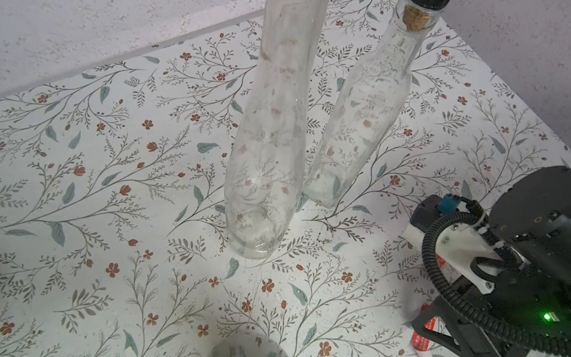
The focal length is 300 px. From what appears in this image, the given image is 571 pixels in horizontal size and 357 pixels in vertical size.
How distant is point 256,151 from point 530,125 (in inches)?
21.68

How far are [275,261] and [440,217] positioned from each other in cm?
19.2

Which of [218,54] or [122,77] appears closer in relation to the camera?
[122,77]

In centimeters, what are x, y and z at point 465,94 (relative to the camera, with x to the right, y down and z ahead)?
(30.5, -13.2, 55.8)

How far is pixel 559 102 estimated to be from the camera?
589 millimetres

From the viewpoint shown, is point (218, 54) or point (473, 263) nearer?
point (473, 263)

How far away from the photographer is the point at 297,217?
16.07 inches

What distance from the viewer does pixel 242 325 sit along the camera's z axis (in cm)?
33.5

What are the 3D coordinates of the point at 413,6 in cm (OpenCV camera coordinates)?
(8.3, -10.6, 21.9)

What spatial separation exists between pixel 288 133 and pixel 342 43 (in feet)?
1.48

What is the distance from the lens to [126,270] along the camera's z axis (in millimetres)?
342

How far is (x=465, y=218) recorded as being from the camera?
0.29 m

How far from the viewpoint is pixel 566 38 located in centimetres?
55.6

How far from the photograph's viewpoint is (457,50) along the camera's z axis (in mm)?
608

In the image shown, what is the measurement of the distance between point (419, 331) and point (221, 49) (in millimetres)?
499

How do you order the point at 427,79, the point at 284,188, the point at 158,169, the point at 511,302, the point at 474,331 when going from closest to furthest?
1. the point at 284,188
2. the point at 511,302
3. the point at 474,331
4. the point at 158,169
5. the point at 427,79

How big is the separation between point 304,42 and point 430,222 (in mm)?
244

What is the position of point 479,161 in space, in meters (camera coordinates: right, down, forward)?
(0.298, -0.022, 0.496)

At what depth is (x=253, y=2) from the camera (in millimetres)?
610

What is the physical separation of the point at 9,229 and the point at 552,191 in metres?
0.55

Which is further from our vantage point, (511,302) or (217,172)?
(217,172)

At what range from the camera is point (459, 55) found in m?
0.60

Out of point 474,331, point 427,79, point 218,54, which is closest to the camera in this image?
point 474,331
